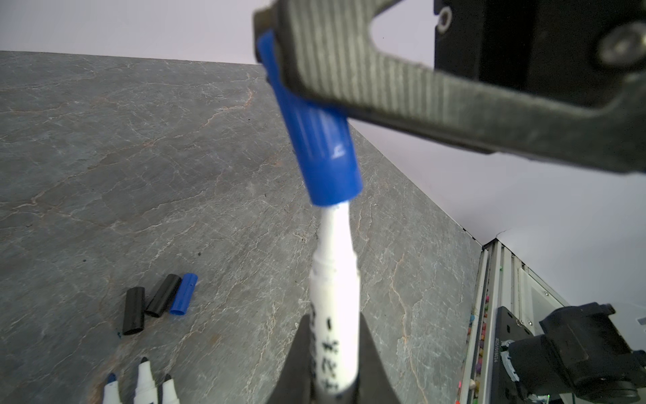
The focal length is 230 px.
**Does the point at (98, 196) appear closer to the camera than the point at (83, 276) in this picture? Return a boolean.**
false

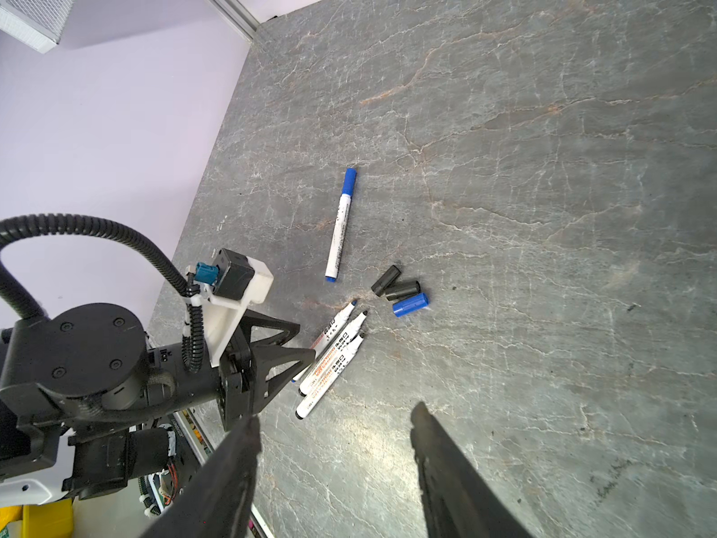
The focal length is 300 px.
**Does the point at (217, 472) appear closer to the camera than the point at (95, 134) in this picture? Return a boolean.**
true

